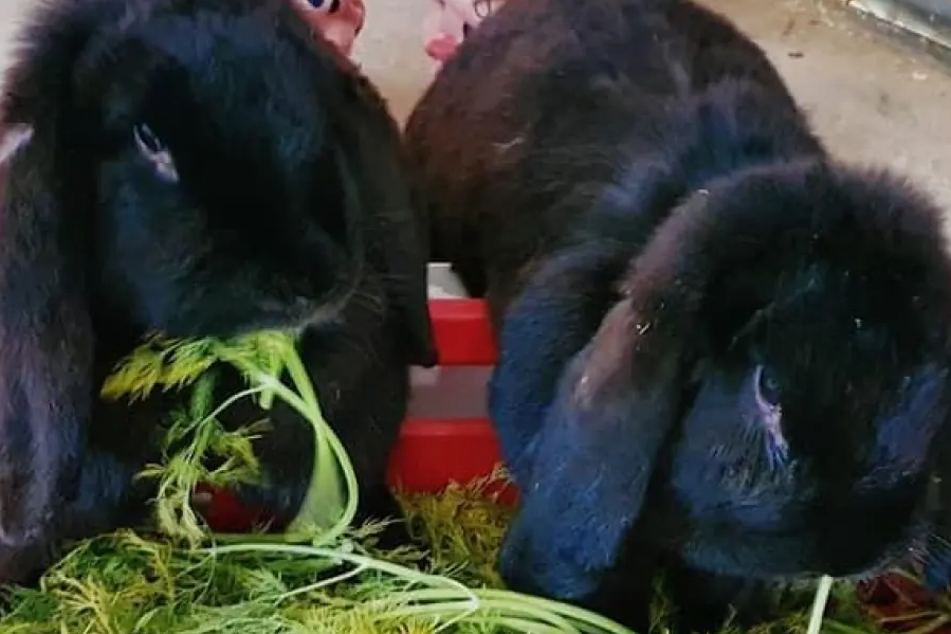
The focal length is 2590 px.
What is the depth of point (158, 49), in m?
0.905
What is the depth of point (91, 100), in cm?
90.9
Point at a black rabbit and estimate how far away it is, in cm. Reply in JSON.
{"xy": [177, 243], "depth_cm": 89.9}
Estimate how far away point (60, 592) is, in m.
1.023
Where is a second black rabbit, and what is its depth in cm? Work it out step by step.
Location: (696, 311)
Edge pixels: (504, 6), (864, 571)
Apparent span = sqrt((864 - 504)^2 + (571 - 6)^2) = 670 px
True span ≈ 23.3 cm
Depth = focal length * true span / apparent span = 2590 * 23.3 / 670 = 90.1 cm
